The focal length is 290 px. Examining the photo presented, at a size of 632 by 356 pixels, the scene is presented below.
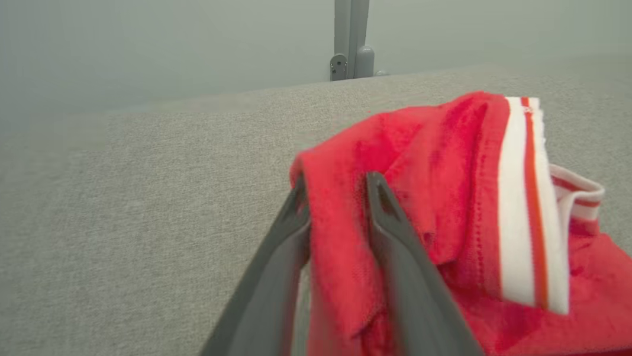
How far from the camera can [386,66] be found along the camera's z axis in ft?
2.126

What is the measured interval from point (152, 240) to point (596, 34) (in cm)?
102.9

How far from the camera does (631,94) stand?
292 mm

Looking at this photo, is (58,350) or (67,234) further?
(67,234)

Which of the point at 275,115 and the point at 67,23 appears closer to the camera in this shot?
the point at 275,115

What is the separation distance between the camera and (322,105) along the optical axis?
0.278m

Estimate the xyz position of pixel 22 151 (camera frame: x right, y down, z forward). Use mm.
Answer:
(-247, -22, 244)

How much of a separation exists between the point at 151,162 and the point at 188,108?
7.3cm

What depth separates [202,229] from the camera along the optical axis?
0.188 metres

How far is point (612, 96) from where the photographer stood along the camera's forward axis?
288 millimetres

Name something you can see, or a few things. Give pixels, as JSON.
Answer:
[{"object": "garment", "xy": [457, 227]}]

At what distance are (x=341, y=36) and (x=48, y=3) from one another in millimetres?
485

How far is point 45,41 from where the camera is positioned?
0.473 m

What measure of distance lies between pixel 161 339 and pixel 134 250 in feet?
0.189

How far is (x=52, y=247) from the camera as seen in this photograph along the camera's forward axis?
0.183m

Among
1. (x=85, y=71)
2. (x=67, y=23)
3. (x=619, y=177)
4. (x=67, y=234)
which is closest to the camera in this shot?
(x=67, y=234)

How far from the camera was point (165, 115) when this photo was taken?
27.3 cm

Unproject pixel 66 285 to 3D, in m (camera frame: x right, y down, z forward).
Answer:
(-0.141, 0.061, 0.168)
